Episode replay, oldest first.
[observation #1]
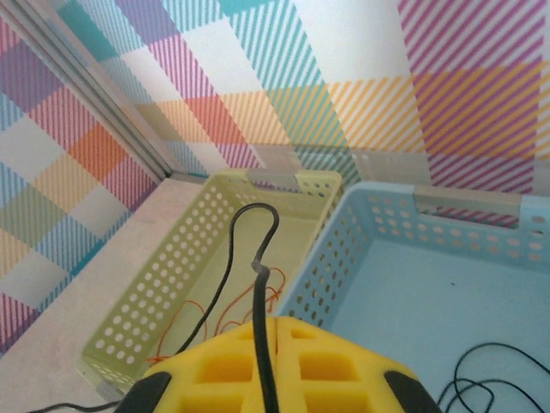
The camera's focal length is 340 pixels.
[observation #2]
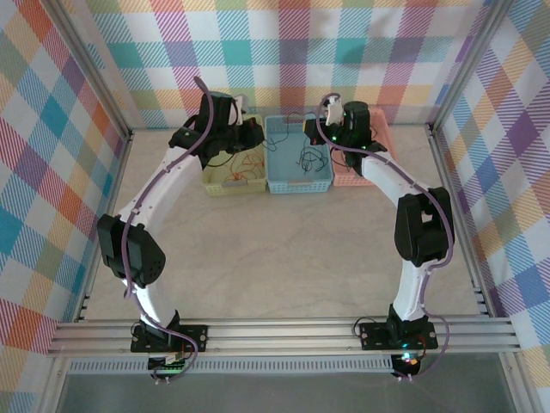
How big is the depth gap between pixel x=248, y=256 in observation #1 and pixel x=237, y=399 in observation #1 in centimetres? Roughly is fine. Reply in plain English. Pixel x=248, y=256 in observation #1 is more remote from the camera than pixel x=237, y=399 in observation #1 by 40 centimeters.
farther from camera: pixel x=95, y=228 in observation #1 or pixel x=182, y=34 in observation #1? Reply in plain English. Seen from the camera, of pixel x=95, y=228 in observation #1 and pixel x=182, y=34 in observation #1 the further one is pixel x=95, y=228 in observation #1.
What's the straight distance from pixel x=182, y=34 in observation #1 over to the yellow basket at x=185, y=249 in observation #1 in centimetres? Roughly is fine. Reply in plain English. The actual distance between pixel x=182, y=34 in observation #1 and the yellow basket at x=185, y=249 in observation #1 is close to 27 centimeters.
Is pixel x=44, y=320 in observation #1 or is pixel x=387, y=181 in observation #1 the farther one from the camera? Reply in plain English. From the camera's viewpoint, the farther of pixel x=44, y=320 in observation #1 and pixel x=387, y=181 in observation #1 is pixel x=44, y=320 in observation #1.
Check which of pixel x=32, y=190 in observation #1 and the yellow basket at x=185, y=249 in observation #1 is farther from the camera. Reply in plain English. In terms of distance to the camera, between pixel x=32, y=190 in observation #1 and the yellow basket at x=185, y=249 in observation #1 the larger belongs to pixel x=32, y=190 in observation #1.
